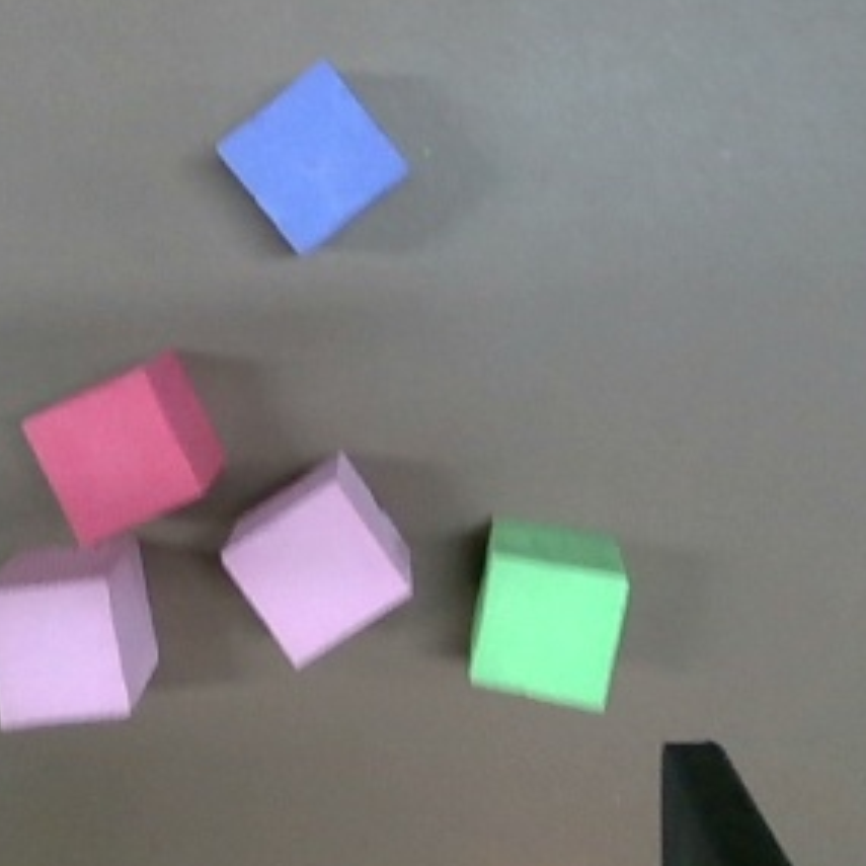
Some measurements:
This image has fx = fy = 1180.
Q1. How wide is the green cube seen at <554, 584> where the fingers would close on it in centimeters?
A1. 6.0 cm or so.

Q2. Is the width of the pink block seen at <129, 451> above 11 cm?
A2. no

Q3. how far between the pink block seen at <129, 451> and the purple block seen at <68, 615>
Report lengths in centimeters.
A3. Approximately 7.7 cm.

